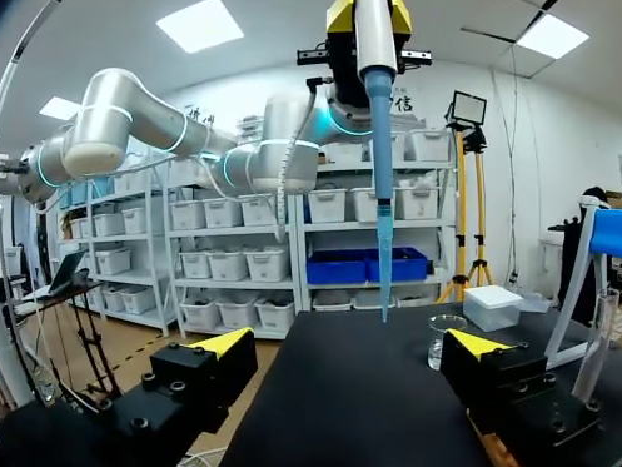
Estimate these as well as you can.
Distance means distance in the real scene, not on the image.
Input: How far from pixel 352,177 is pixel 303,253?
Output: About 0.81 m, straight-line.
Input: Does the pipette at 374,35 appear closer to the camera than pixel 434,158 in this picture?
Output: yes
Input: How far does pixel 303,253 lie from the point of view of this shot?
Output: Somewhere near 1.89 m.
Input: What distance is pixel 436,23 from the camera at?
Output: That's 1.50 m.
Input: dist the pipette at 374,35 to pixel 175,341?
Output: 2.55 m
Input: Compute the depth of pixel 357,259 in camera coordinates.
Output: Maybe 2.13 m.
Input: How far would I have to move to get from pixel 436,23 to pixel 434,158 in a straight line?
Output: Roughly 1.26 m in a straight line.
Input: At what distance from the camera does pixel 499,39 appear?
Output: Its depth is about 1.43 m.
